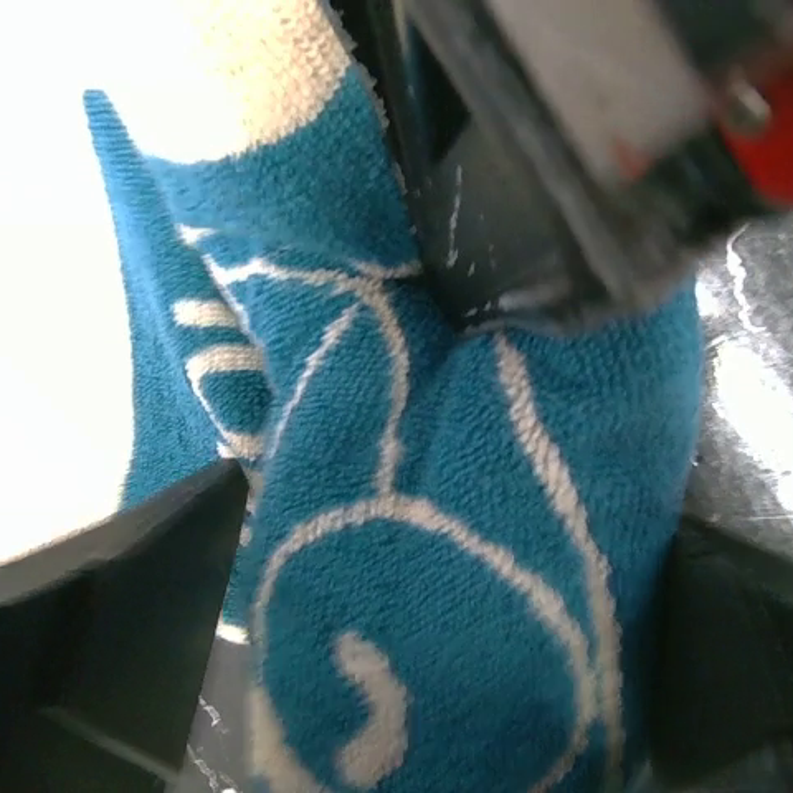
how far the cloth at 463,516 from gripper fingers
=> 0.060 meters.
